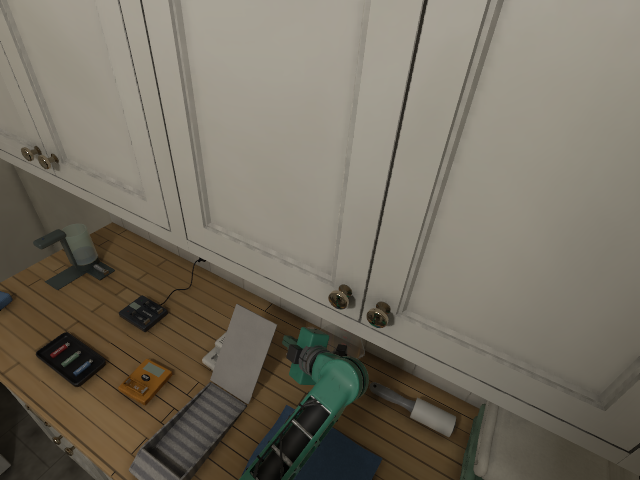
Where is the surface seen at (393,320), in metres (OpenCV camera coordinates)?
(0.106, 0.116, 0.538)

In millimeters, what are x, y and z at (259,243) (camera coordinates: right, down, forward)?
(-100, 6, 617)

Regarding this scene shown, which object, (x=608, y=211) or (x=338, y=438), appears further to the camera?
(x=338, y=438)

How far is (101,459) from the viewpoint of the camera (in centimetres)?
83.8

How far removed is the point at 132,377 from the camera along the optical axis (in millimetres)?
975

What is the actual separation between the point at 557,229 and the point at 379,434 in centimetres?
74.5

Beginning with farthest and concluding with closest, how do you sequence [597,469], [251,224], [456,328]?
[597,469] → [251,224] → [456,328]

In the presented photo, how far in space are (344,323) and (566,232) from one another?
339 millimetres

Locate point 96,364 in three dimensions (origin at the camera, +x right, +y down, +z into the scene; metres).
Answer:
(-0.605, 0.337, 1.014)

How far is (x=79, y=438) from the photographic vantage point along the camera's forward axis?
869 mm

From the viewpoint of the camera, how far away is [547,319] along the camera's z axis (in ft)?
1.392

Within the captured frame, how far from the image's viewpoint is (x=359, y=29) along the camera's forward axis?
1.197 feet

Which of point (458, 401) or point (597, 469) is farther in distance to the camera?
point (458, 401)

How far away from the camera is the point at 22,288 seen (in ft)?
3.969

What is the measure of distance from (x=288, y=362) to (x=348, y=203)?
2.371ft

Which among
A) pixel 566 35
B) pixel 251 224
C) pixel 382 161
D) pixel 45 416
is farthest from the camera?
pixel 45 416

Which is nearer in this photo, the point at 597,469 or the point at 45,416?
the point at 597,469

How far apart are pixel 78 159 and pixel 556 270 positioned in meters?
0.865

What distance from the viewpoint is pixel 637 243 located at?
339 millimetres

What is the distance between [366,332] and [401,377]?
21.59 inches

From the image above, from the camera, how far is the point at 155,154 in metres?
0.620

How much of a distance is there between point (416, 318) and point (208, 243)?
0.385 metres

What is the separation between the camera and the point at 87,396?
948 millimetres
